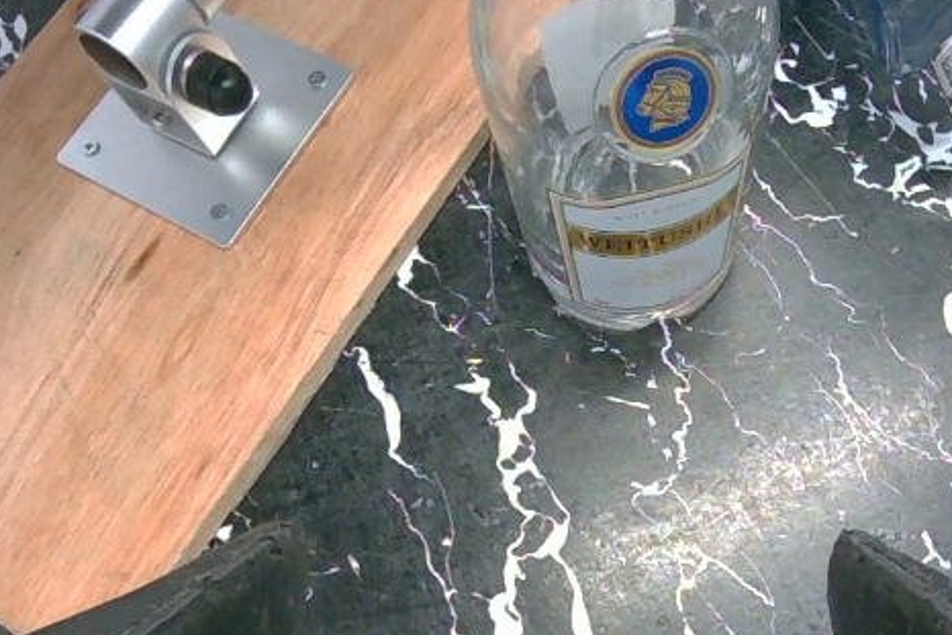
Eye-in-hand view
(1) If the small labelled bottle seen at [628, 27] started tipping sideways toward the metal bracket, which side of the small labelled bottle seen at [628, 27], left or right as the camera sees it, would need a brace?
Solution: left
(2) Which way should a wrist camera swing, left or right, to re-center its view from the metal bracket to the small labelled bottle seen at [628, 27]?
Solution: right
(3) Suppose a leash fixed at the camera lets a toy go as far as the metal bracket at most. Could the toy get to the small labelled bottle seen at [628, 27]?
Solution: yes
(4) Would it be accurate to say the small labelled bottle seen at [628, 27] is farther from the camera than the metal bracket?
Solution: no
